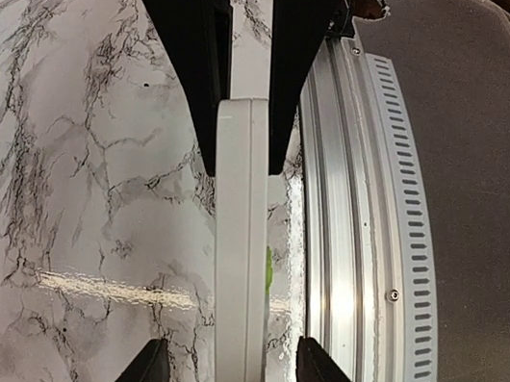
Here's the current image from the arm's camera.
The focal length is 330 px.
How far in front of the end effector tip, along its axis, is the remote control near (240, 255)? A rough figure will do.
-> 1cm
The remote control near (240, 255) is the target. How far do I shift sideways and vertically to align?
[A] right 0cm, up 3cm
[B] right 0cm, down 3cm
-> A
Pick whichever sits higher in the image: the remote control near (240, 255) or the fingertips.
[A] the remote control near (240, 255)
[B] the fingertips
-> A
